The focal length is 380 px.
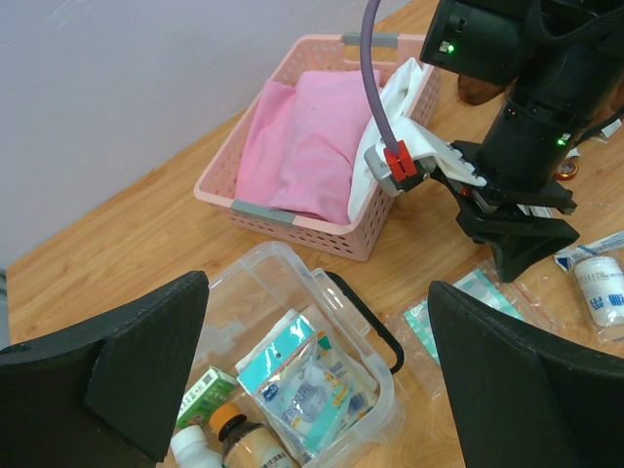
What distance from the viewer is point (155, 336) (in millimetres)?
103

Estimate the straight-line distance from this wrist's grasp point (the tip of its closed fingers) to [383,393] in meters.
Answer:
0.120

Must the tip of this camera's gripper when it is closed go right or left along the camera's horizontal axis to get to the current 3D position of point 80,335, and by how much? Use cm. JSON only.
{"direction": "left", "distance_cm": 5.1}

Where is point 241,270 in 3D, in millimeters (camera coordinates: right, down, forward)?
(-64, 27, 316)

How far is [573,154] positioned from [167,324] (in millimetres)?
458

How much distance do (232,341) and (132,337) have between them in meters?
0.290

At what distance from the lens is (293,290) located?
0.365m

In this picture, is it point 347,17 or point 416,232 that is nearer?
point 416,232

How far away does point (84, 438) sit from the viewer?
74 millimetres

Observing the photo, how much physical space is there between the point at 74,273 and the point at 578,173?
0.658 metres

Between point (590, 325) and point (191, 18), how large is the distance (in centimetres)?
58.0

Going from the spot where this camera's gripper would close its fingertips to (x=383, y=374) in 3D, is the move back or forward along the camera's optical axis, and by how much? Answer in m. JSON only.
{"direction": "forward", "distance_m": 0.089}

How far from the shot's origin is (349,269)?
1.387 ft

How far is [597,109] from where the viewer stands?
0.230m

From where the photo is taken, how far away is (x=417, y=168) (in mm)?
266

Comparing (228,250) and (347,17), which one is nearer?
(228,250)

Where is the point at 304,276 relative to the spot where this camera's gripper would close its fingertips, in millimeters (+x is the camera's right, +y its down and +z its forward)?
(-9, 11, 143)

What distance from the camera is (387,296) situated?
0.394m

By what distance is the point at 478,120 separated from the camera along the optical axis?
48.1cm

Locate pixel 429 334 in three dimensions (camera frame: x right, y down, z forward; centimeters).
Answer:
(10.6, 9.2, 36.1)

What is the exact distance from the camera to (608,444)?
2.33 inches

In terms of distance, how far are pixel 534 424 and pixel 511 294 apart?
1.040 feet

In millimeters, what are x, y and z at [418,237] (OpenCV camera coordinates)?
(111, 0, 420)

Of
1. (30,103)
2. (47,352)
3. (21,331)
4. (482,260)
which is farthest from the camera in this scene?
(21,331)

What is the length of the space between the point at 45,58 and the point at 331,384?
1.641 feet

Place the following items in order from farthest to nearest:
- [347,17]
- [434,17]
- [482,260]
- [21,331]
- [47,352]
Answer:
[347,17], [21,331], [482,260], [434,17], [47,352]

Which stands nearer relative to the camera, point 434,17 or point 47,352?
point 47,352
